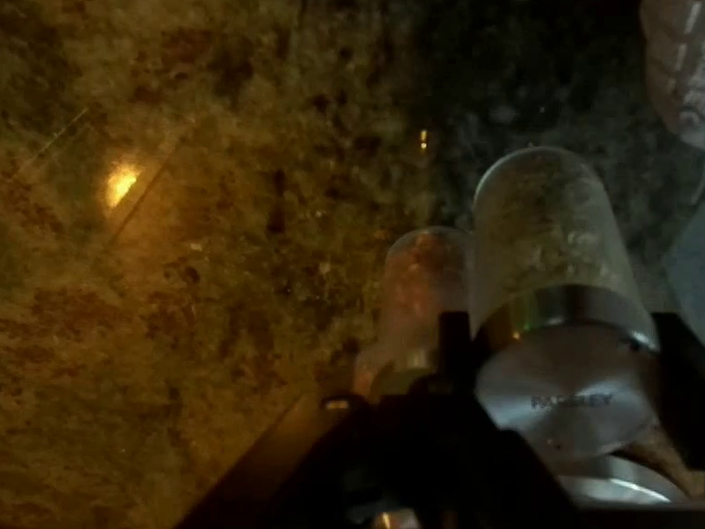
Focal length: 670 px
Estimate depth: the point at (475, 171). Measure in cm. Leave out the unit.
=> 25.5
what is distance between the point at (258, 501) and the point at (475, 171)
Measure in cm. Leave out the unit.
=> 18.4
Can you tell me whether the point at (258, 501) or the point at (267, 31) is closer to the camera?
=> point at (258, 501)
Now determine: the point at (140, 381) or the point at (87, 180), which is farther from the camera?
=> point at (140, 381)
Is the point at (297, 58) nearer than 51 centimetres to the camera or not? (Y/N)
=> Y.
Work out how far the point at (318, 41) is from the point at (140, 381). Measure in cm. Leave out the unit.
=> 19.5
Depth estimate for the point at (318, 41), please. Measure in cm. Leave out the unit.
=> 23.3
